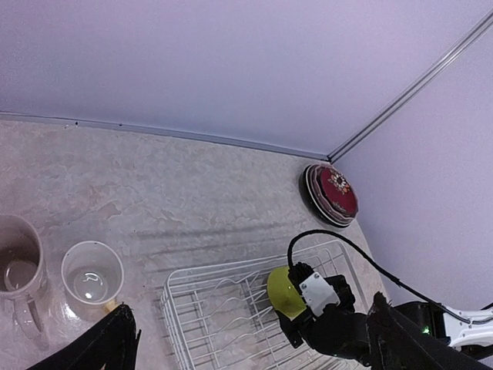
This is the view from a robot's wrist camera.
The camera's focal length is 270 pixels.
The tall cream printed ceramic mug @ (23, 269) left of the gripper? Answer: Yes.
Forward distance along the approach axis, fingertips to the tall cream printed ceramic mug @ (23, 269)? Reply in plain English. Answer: Projected onto the approach axis, the distance from the fingertips to the tall cream printed ceramic mug @ (23, 269) comes to 14.8 cm.
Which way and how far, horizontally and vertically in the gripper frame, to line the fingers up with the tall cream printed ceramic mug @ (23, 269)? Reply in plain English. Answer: To center the tall cream printed ceramic mug @ (23, 269) on the tool axis, the gripper moves 33.0 cm to the left and 15.2 cm down.
